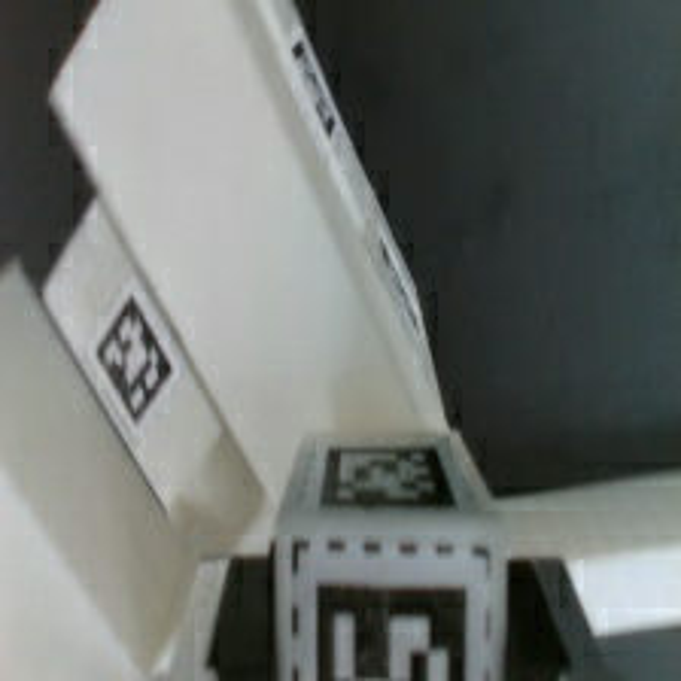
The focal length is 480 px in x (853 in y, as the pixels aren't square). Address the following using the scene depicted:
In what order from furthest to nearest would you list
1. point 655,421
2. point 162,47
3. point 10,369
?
point 655,421 > point 10,369 > point 162,47

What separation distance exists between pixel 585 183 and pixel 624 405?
5.7cm

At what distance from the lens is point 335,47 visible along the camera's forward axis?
0.177 meters

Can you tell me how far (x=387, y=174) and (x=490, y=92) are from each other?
1.63 inches

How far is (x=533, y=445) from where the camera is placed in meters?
0.205

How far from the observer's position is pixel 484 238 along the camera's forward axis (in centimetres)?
18.9

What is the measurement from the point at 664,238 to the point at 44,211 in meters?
0.243

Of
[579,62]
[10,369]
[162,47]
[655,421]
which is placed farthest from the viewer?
[655,421]

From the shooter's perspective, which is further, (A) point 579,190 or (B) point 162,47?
(A) point 579,190

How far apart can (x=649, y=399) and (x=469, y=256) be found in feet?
0.274

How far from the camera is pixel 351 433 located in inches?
3.88

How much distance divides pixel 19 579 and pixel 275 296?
6.7cm

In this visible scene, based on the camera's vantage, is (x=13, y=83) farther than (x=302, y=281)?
Yes

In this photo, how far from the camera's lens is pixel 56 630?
10.7 cm

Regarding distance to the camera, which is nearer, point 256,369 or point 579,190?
point 256,369

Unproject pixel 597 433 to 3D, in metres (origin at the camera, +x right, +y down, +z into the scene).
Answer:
(0.106, 0.023, 0.203)

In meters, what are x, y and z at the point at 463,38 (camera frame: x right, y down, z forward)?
(0.043, -0.061, 0.176)

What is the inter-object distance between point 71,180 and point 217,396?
5.00 inches

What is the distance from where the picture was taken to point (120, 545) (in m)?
0.118

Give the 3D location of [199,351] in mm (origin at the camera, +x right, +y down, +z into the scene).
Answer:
(-29, 2, 96)

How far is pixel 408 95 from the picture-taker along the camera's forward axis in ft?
0.590

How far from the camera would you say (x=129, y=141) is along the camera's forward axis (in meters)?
0.089

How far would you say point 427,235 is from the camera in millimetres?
190
